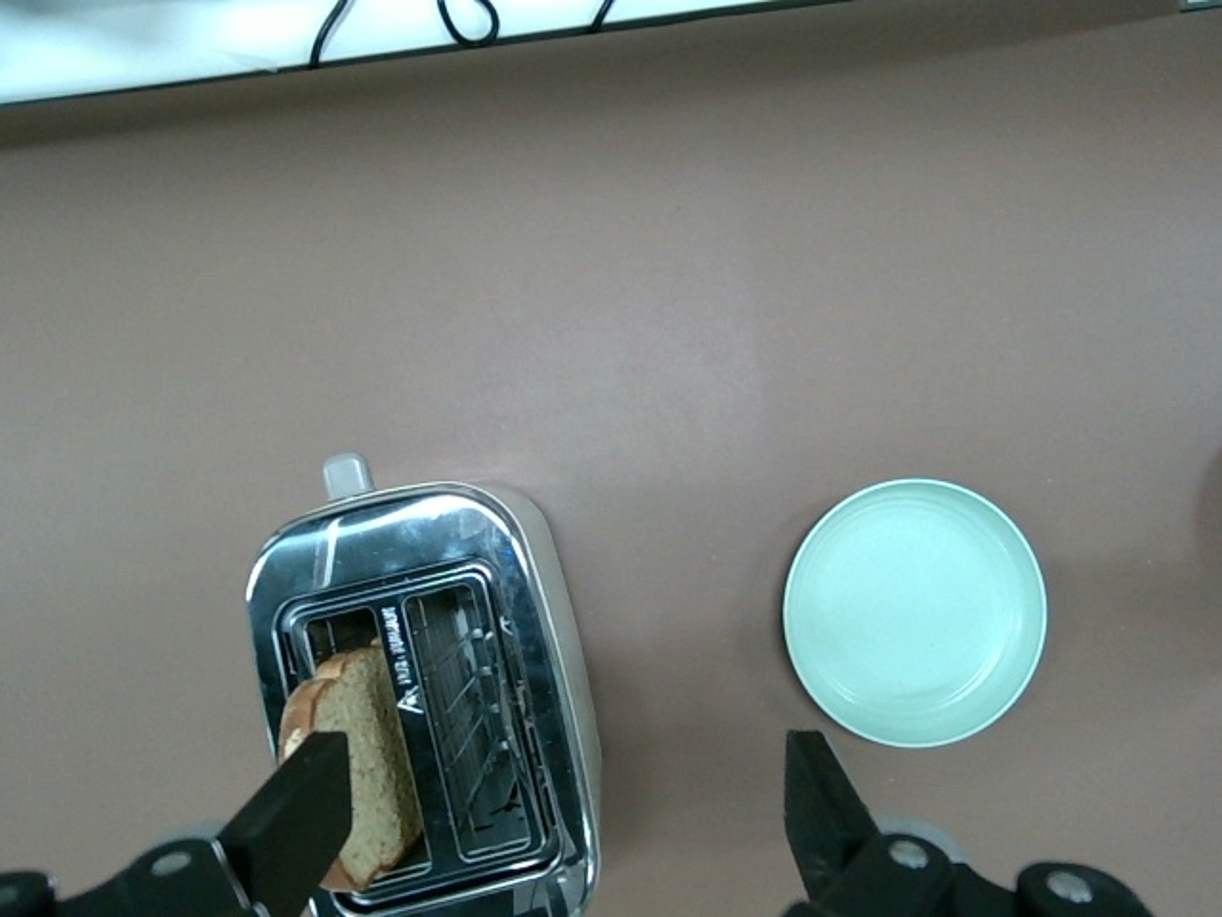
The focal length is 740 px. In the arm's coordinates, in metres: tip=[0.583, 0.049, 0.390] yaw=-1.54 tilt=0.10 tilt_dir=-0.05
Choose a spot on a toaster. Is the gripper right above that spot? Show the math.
Toaster: at (440, 574)
Spot straight below the gripper: (601, 556)
Offset right in the image ≈ -0.080 m
Offset up in the image ≈ 0.011 m (as if seen from straight overhead; perspective puts the point's pixel below the landing spot)
Image right, in the arm's axes = (cos(yaw), sin(yaw)) = (cos(-1.54), sin(-1.54)) = (0.031, -1.000)
Image up, in the arm's axes = (-sin(yaw), cos(yaw)) = (1.000, 0.031)
Move = offset right × image right + offset up × image up = -0.080 × (0.031, -1.000) + 0.011 × (1.000, 0.031) = (0.009, 0.080) m
New position = tip + move = (0.583, 0.049) + (0.009, 0.080) = (0.592, 0.129) m
Length of the move = √(0.009² + 0.080²) = 0.081 m
Lined up (within 0.02 m)? 0.081 ≥ 0.02, so no
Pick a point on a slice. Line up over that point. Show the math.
Slice: at (346, 698)
Spot straight below the gripper: (601, 556)
Offset right in the image ≈ -0.125 m
Offset up in the image ≈ -0.048 m
Image right, in the arm's axes = (cos(yaw), sin(yaw)) = (cos(-1.54), sin(-1.54)) = (0.031, -1.000)
Image up, in the arm's axes = (-sin(yaw), cos(yaw)) = (1.000, 0.031)
Move = offset right × image right + offset up × image up = -0.125 × (0.031, -1.000) + (-0.048) × (1.000, 0.031) = (-0.052, 0.124) m
New position = tip + move = (0.583, 0.049) + (-0.052, 0.124) = (0.531, 0.173) m
Length of the move = √((-0.052)² + 0.124²) = 0.134 m
Lined up already (within 0.02 m)? 0.134 ≥ 0.02, so no
